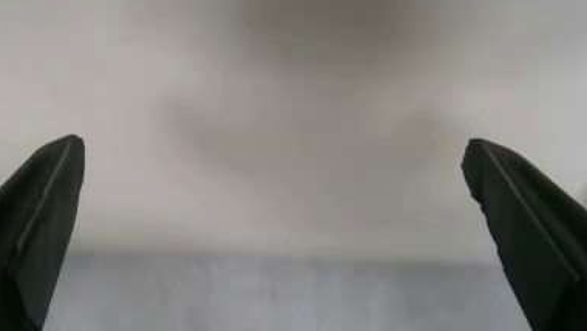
Operator: Nearer to camera: the point at [575, 243], or the point at [240, 305]?
a: the point at [575, 243] b: the point at [240, 305]
Robot: a
Operator: Does the point at [482, 327] lie beyond 0.29 meters of the camera?
a: No b: Yes
Robot: b
Operator: Determine whether the point at [491, 310] is located at a distance greater than 0.9 meters from the camera.
a: No b: Yes
Robot: a
Operator: camera to the point at [516, 223] distance pls
a: 0.011 meters b: 0.107 meters c: 0.023 meters d: 0.050 meters
Robot: b
Operator: I'd like to know the distance between the point at [424, 297] and the point at [482, 327].
a: 0.078 meters b: 0.265 meters c: 0.144 meters
Robot: a
Operator: what is distance of the point at [518, 218] to the camera
a: 0.073 meters b: 0.107 meters c: 0.231 meters d: 0.157 meters
Robot: b
